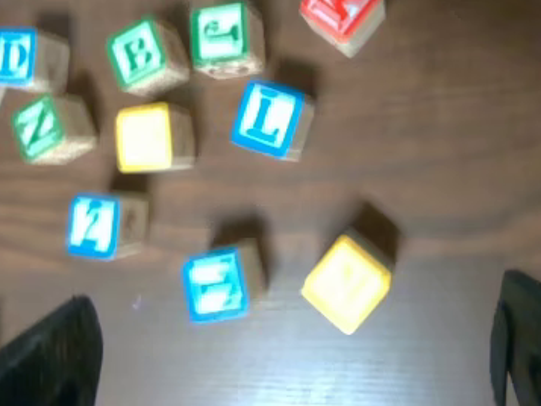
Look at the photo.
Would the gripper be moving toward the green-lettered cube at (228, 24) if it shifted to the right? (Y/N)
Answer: N.
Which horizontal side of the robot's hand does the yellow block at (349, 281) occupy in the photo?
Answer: right
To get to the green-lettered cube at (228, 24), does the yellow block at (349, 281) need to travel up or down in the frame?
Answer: up
